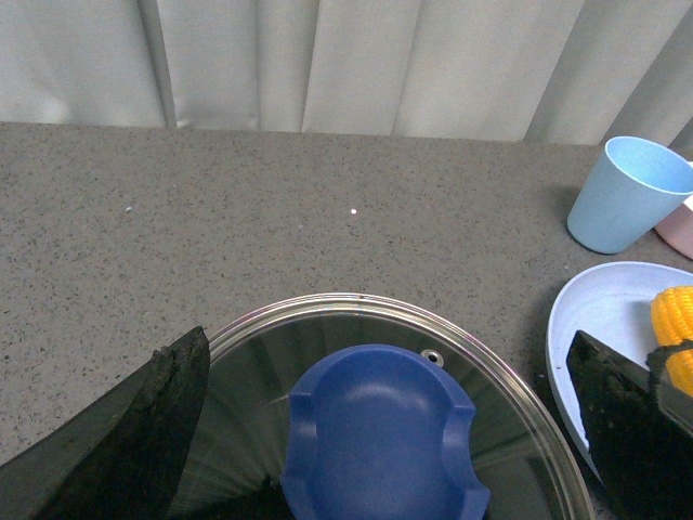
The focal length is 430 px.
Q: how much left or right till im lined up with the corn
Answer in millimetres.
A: That's 223 mm to the right.
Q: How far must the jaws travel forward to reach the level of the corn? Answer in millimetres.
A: Approximately 171 mm.
